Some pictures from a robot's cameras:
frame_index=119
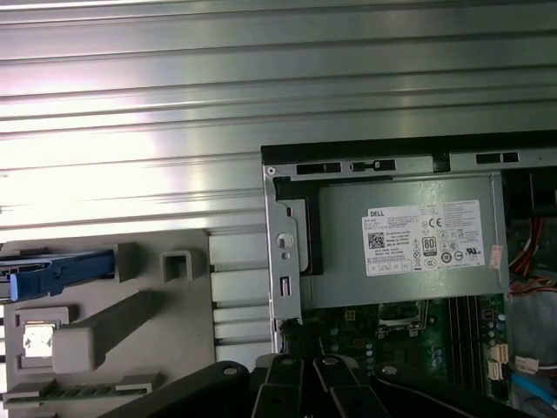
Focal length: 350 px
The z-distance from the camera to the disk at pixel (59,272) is 24.2cm.
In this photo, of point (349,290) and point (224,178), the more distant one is point (224,178).
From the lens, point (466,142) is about 20.9cm away.
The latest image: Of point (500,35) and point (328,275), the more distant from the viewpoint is point (500,35).
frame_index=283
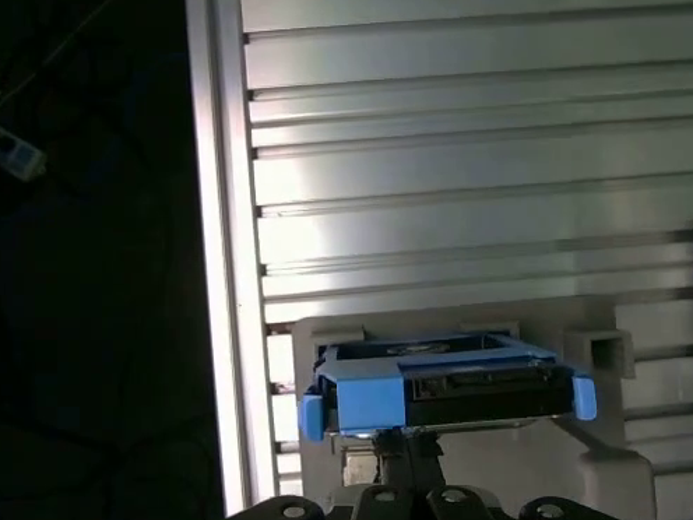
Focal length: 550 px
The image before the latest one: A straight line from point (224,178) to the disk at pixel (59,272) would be 17.9cm long.
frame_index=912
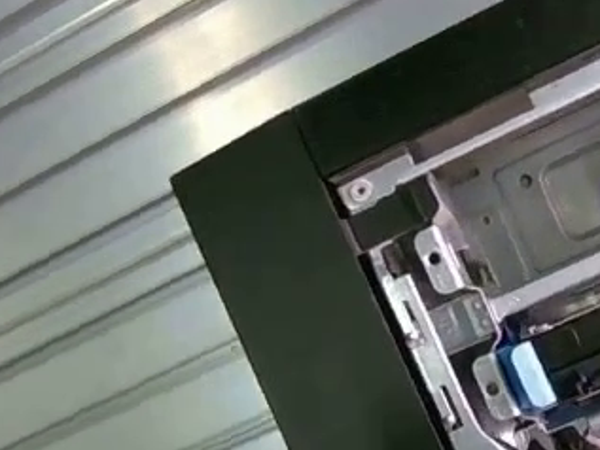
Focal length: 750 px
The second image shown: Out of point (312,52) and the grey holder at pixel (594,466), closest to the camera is the grey holder at pixel (594,466).
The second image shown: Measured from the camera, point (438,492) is 11.6cm away.
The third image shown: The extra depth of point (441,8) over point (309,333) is 17.2cm.
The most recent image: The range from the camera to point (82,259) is 39.3cm.
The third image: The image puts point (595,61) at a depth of 17.0cm.
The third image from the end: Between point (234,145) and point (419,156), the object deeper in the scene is point (234,145).
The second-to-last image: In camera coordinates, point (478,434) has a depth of 35.9cm.
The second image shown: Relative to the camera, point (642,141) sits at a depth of 36.9cm.
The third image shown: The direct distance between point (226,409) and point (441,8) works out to 21.6cm.
